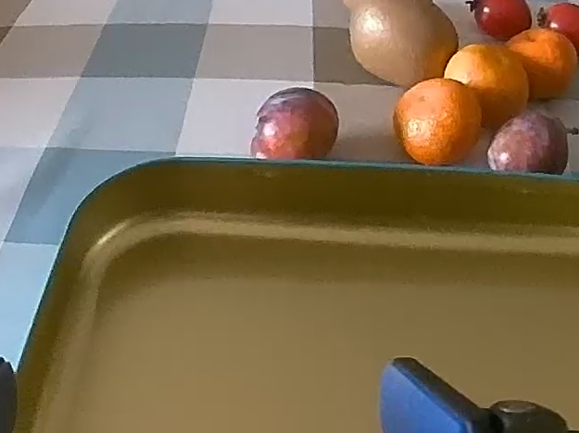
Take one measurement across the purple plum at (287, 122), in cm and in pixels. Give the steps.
Real size ≈ 3.7 cm
Edges: (255, 122), (339, 124)
Size in the image = sqrt((339 - 255)^2 + (124 - 122)^2) = 84 px
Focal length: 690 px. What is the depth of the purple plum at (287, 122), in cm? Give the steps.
Distance = focal length * real size / size in the image = 690 * 3.7 / 84 = 30.4 cm
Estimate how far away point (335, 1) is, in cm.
43.6
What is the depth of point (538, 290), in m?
0.246
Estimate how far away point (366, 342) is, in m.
0.235
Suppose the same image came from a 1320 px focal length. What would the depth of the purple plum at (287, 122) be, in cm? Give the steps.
Distance = focal length * real size / size in the image = 1320 * 3.7 / 84 = 58.1 cm
